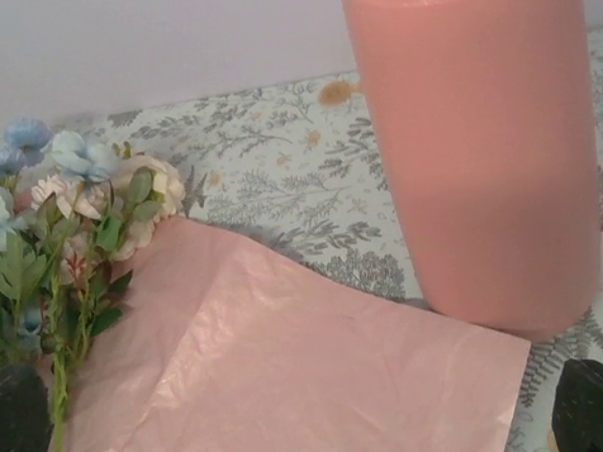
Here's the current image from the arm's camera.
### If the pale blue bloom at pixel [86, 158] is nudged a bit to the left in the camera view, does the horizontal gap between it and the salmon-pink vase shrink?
No

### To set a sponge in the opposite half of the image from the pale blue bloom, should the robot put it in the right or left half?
Right

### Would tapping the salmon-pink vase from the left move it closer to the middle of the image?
No

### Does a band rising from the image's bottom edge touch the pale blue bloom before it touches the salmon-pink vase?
Yes

